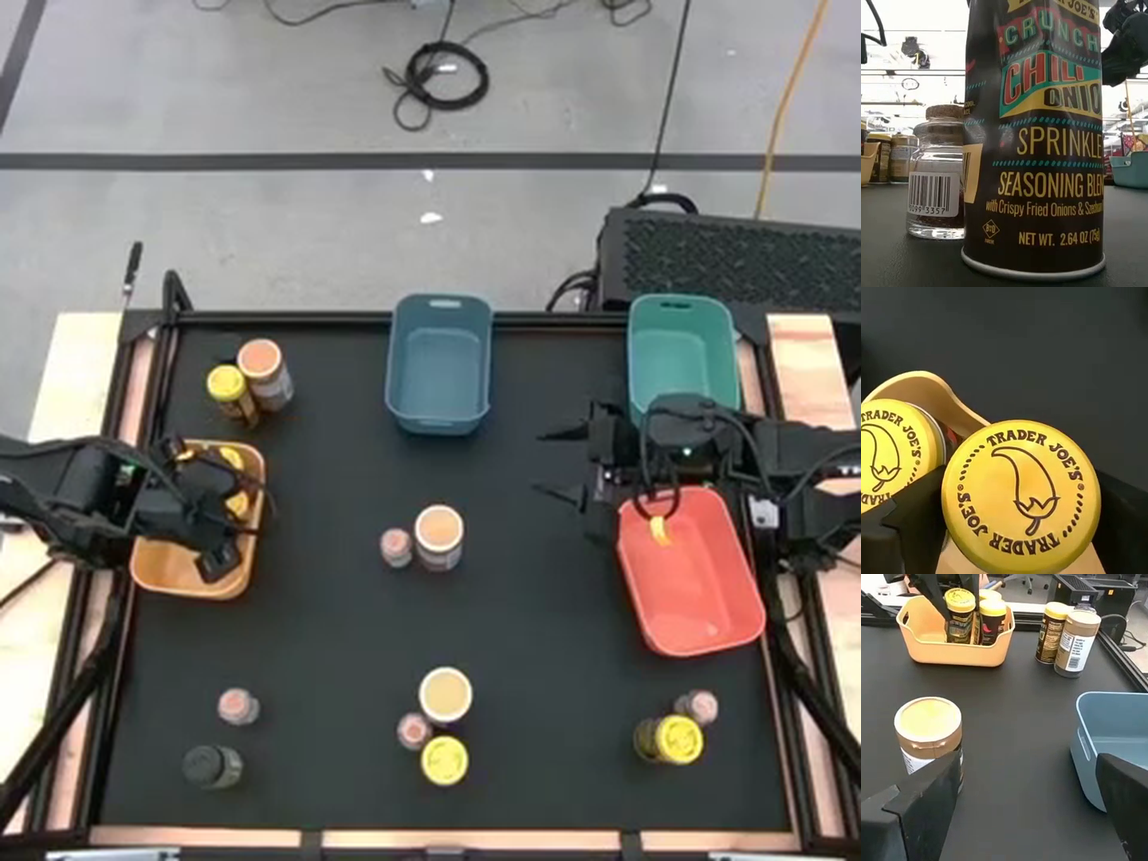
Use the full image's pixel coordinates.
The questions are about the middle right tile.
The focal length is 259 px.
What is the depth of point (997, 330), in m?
0.224
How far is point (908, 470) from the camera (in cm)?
9.8
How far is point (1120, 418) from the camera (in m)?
0.198
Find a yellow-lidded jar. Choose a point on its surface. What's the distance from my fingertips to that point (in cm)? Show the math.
Where the fingertips would meet: at (1009, 478), depth: about 11.0 cm
Yellow-lidded jar: at (1020, 496), depth: about 7.4 cm
Forward = object depth - fingertip depth = 7.4 - 11.0 = -3.6 cm
Right of the fingertips: about 0.0 cm
Down from the fingertips: about -0.1 cm
Distance = sqrt(forward^2 + right^2 + down^2) = sqrt((-3.6)^2 + 0.0^2 + (-0.1)^2) = 3.6 cm
